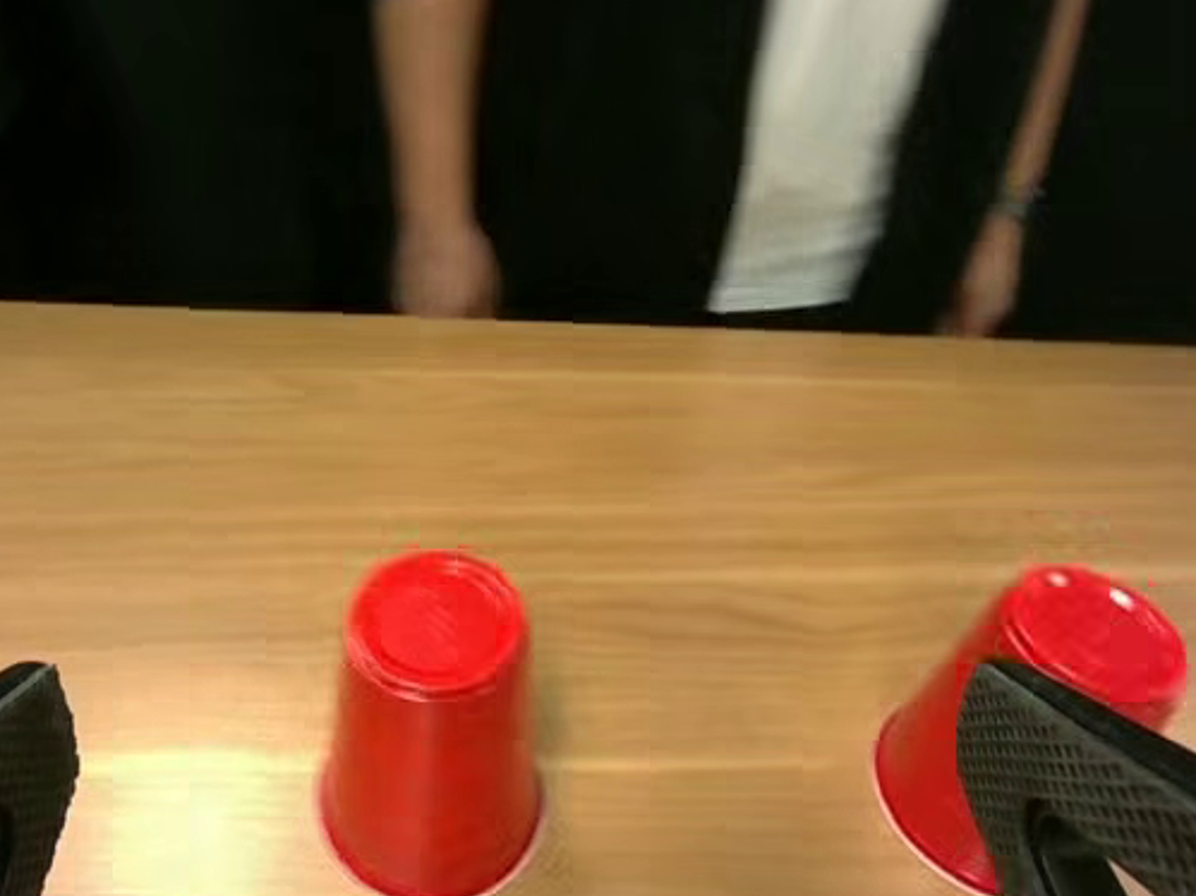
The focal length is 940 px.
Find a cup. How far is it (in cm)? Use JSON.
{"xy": [430, 784], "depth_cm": 32.2}
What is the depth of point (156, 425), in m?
0.557
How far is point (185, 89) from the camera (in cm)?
63.2
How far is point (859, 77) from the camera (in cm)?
62.2
